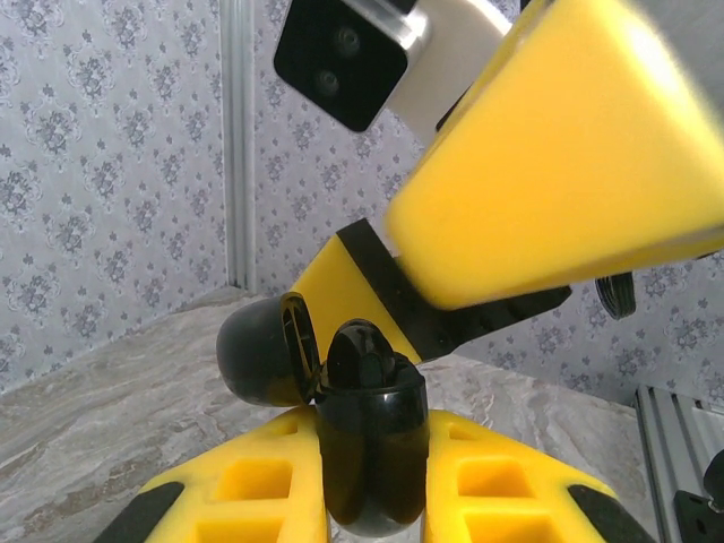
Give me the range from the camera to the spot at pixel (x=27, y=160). It's roughly 509 mm from the lens.
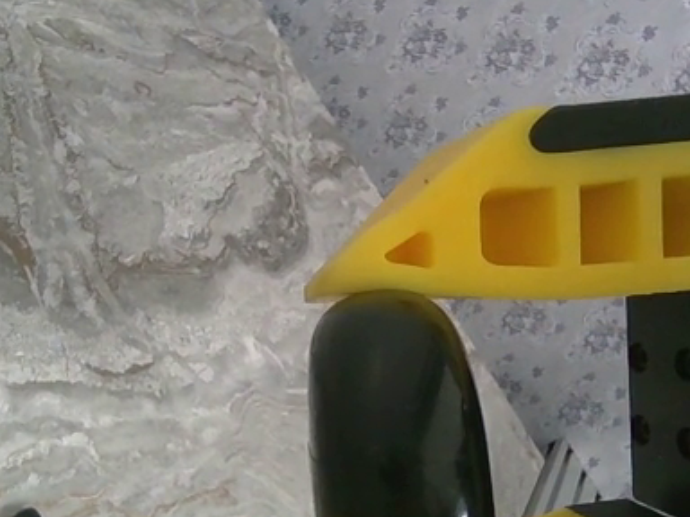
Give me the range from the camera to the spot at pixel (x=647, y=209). It's roughly 88 mm from the lens.
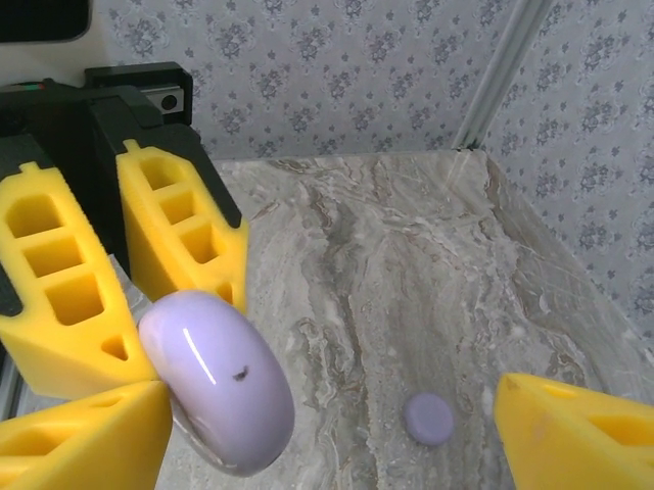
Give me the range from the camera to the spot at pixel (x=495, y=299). It's roughly 525 mm from the lens.
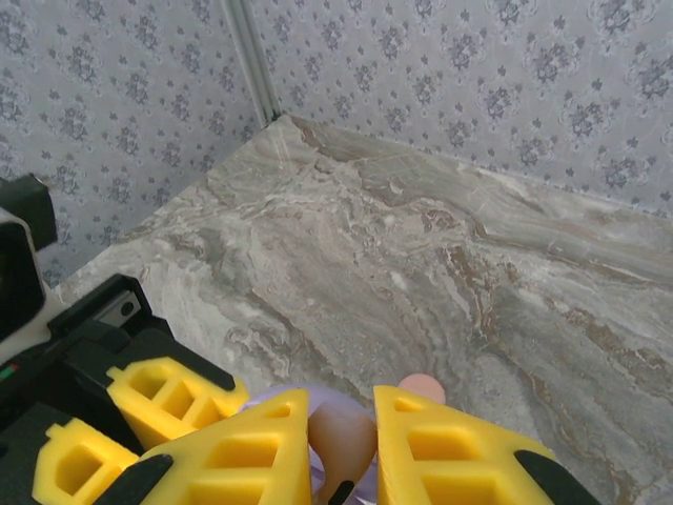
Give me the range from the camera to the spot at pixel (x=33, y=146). It's roughly 574 mm from the lens.
